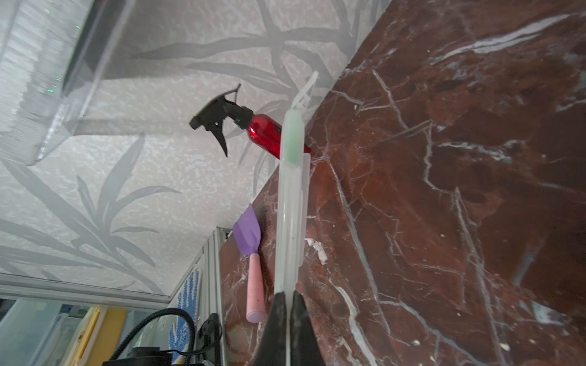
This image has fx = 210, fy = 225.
**Question:** Seen from the camera, which is farther off, point (365,13) or the red spray bottle at (263,133)?
[1] the red spray bottle at (263,133)
[2] point (365,13)
**Answer:** [2] point (365,13)

**Question:** Seen from the camera, which is farther off, point (153,241) or point (382,88)?
[1] point (153,241)
[2] point (382,88)
**Answer:** [1] point (153,241)

**Question:** Seen from the camera, which is farther off, point (256,226) or point (309,270)?
[1] point (309,270)
[2] point (256,226)
**Answer:** [2] point (256,226)

**Question:** Seen from the camera, which is farther off, point (164,124) or point (175,216)?
[1] point (175,216)
[2] point (164,124)
**Answer:** [1] point (175,216)

**Question:** How far off is the red spray bottle at (263,133) from point (256,226)?
[1] 6.5 inches
[2] 4.4 inches
[3] 3.0 inches
**Answer:** [1] 6.5 inches

**Question:** Report the point-to-point distance between point (365,13) and point (164,124).
[1] 12.1 inches
[2] 18.7 inches
**Answer:** [2] 18.7 inches

**Question:** How much distance lies between point (382,88) and point (153,241), point to point?
[1] 24.1 inches
[2] 46.9 inches
**Answer:** [1] 24.1 inches

